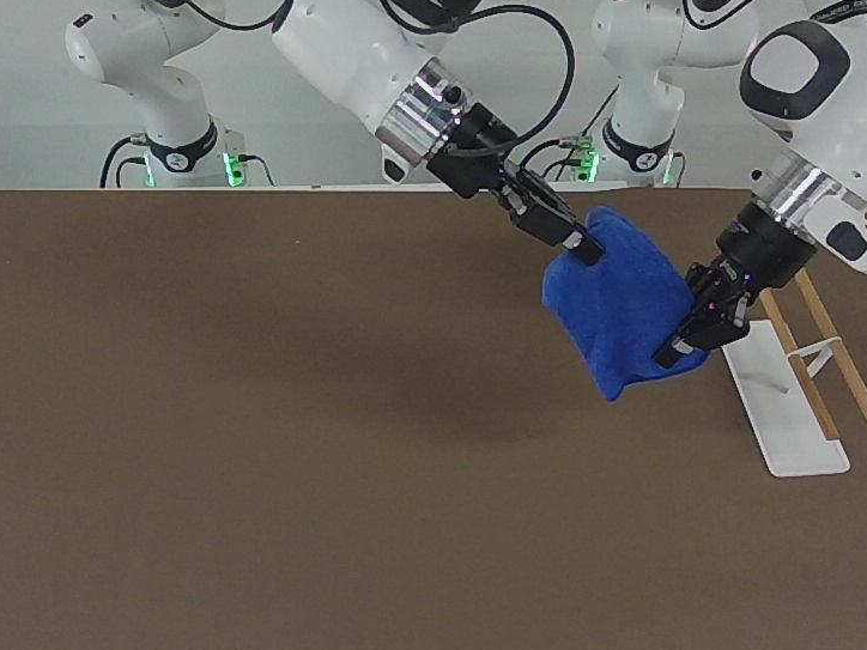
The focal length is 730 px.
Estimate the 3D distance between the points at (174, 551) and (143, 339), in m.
0.325
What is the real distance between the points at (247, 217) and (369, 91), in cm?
63.3
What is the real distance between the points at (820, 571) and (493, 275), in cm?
58.3
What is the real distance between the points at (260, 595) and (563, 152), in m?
0.993
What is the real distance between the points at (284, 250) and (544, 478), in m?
0.537
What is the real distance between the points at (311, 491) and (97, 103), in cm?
133.9
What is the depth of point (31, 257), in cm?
113.9
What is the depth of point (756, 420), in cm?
98.9
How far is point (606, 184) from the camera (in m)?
1.380
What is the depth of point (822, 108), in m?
0.618
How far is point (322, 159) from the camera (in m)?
1.990
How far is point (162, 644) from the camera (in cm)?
81.9
